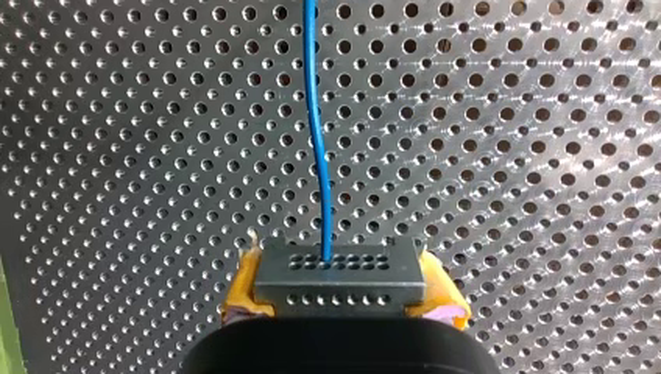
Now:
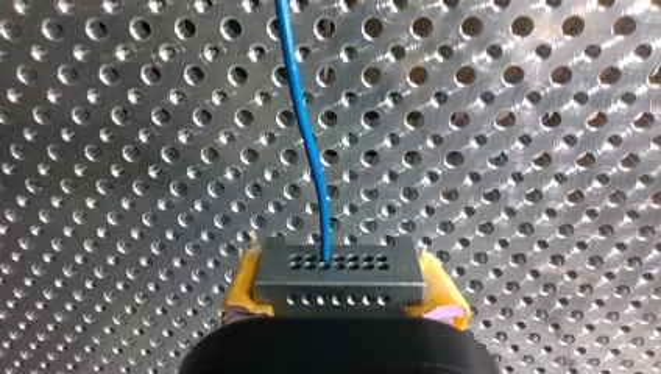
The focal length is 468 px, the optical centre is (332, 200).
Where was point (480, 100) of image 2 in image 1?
[528, 304]
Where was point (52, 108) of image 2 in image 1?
hidden
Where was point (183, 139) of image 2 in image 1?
hidden
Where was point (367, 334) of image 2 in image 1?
on the gripper
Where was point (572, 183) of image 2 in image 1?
[595, 362]
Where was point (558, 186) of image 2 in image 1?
[585, 363]
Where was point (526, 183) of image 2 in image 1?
[562, 359]
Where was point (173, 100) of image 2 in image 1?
hidden
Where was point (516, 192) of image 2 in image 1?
[556, 365]
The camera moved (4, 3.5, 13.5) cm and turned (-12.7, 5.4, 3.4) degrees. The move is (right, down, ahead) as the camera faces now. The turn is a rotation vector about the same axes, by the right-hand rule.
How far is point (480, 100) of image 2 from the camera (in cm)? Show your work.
Same point in image 1: (528, 304)
Lens distortion: small
With the camera's turn undone = (528, 304) rotated by (12.7, -5.4, -3.4) degrees = (477, 187)
Shift in y = 187 - 100 = 87 px
Pixels from centre = 187 - 200 = -13 px
Depth = (focal length · move down - pixels from centre · move ahead) / shift = (468 · 3.5 - (-13) · 13.5) / 87 = (1638 - (-175.5)) / 87 = 1813.5 / 87 = 20.8 cm
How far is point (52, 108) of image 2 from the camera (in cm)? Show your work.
Same point in image 1: hidden, so can't triangulate
Depth ≈ 22.8 cm
